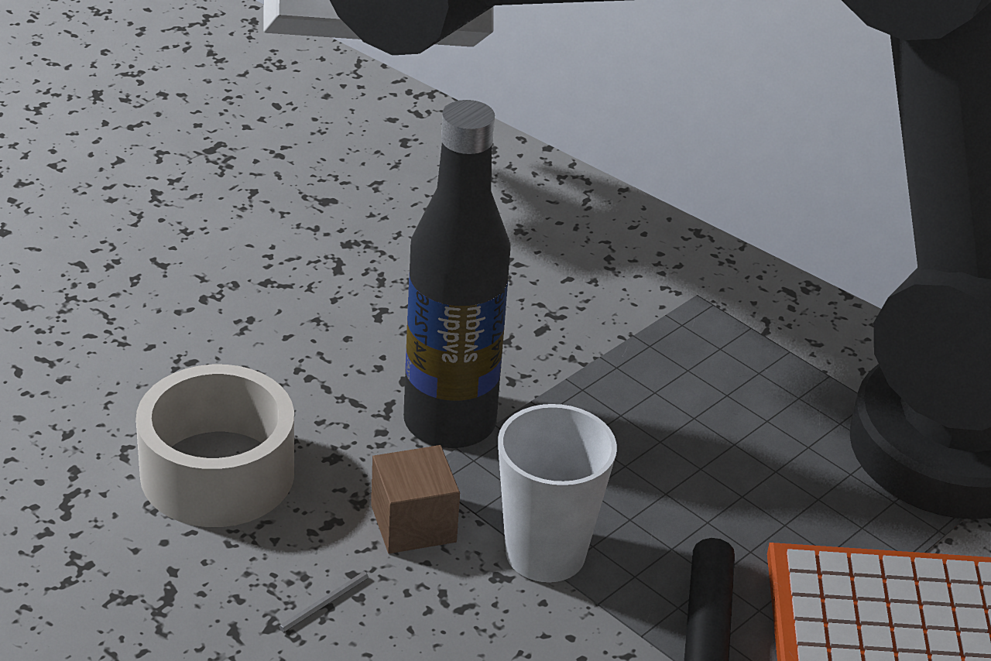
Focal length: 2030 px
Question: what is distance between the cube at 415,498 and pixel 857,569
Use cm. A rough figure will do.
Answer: about 26 cm

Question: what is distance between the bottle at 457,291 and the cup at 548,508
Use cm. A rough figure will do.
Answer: about 14 cm

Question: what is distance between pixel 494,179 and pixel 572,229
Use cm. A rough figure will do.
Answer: about 8 cm

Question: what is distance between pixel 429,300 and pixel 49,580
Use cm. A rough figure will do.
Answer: about 27 cm

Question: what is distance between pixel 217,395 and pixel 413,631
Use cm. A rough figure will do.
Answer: about 21 cm

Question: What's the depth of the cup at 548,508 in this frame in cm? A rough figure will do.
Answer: about 114 cm

